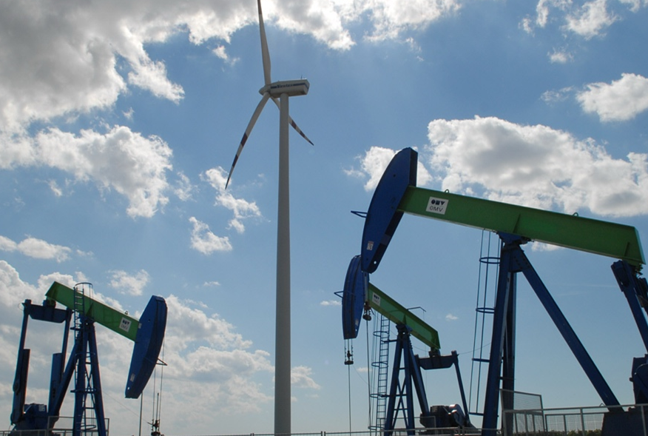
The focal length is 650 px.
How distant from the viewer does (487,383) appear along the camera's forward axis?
525 inches

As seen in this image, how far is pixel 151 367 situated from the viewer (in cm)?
1979

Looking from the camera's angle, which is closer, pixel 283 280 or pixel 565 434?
pixel 565 434

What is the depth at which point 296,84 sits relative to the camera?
32.9 metres

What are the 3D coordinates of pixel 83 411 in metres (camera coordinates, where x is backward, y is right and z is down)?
(-20.21, -7.60, 6.12)

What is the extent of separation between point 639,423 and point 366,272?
661cm

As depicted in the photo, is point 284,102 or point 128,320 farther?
point 284,102

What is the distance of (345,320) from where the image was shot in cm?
2035

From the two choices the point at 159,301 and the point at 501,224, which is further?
the point at 159,301

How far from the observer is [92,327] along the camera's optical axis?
21.5m

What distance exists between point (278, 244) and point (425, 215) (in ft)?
49.5

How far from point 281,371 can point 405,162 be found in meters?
14.8

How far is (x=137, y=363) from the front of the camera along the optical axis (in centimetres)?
1989

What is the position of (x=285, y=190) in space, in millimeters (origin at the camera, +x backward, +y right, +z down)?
(-29359, -1759, -1230)

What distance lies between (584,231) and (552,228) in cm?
68

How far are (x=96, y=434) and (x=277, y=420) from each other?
825 centimetres

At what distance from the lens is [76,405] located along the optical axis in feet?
66.3

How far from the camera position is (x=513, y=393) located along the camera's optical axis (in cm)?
1233

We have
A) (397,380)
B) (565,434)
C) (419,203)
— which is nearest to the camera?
(565,434)

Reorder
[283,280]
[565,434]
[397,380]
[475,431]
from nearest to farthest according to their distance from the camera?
[565,434]
[475,431]
[397,380]
[283,280]

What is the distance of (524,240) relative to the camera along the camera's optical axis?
13.5 m

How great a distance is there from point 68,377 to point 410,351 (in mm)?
11429

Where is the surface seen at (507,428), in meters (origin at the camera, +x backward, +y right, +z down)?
(-12.03, 3.46, 3.96)
